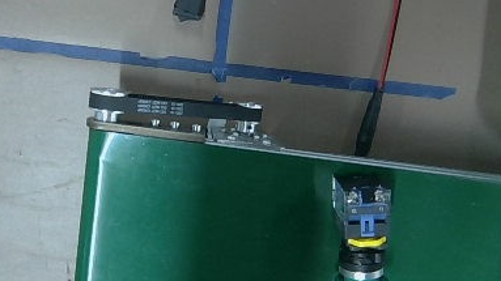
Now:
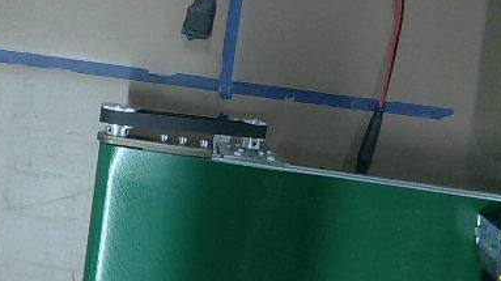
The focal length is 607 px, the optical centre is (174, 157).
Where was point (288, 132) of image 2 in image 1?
[285, 114]
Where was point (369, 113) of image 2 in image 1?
[368, 93]
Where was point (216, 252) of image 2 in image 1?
[211, 240]
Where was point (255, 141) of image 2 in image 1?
[250, 125]
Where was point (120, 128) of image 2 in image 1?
[110, 114]
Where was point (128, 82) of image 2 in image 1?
[119, 66]
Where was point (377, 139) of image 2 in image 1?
[377, 120]
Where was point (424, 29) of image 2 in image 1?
[424, 5]
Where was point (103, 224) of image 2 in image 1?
[95, 212]
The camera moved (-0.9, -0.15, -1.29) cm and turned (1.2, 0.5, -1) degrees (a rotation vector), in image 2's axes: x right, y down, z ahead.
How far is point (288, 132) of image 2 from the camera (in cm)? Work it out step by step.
In image 1: (285, 114)
Lens distortion: small
Without the rotation = (285, 114) rotated by (-1.2, -0.5, 1) degrees = (280, 129)
Disparity in x = 280 - 288 = -8 px, too small to triangulate
Depth by eye ≈ 49.5 cm
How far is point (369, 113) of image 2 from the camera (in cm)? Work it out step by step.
In image 1: (368, 93)
Lens distortion: small
Without the rotation = (368, 93) rotated by (-1.2, -0.5, 1) degrees = (363, 109)
Disparity in x = 363 - 369 = -6 px, too small to triangulate
Depth by eye ≈ 49.1 cm
